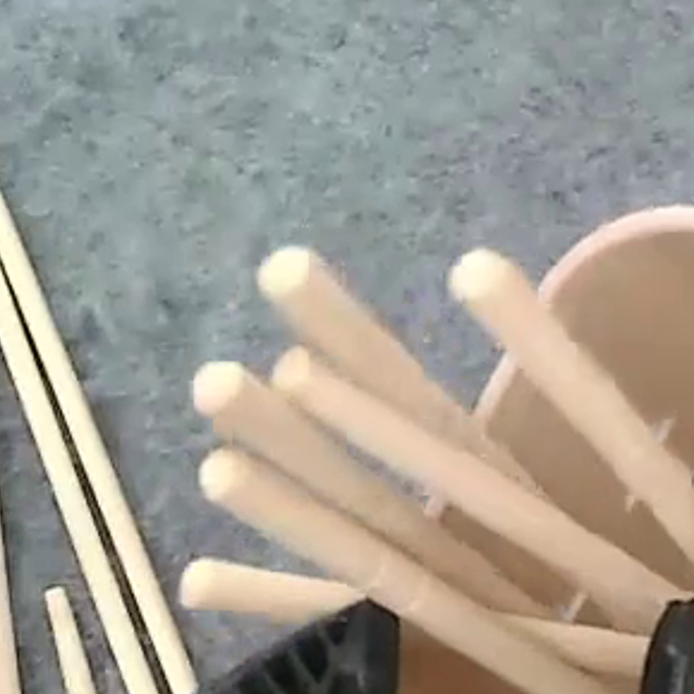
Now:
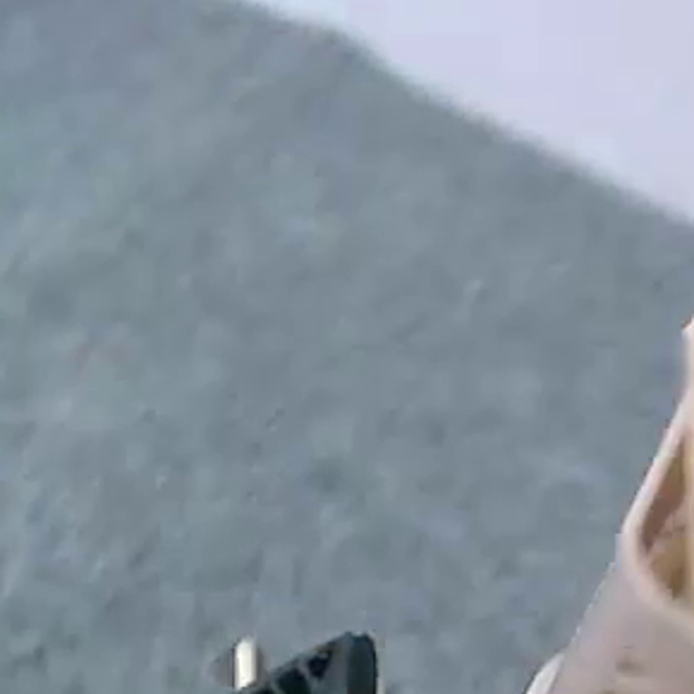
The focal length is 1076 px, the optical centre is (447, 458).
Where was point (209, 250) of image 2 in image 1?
out of view
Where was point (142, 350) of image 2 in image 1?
[428, 17]
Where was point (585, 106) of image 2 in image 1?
out of view
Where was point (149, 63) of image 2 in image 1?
out of view
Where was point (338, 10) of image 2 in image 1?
out of view
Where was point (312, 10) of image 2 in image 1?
out of view
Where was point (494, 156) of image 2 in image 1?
out of view
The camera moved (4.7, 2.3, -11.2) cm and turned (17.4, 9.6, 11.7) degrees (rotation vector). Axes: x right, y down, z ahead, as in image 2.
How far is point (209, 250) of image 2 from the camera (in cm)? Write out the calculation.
In image 1: out of view, so can't triangulate
Estimated depth: about 44.3 cm
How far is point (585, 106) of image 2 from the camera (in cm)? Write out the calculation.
In image 1: out of view, so can't triangulate
Estimated depth: about 49.5 cm
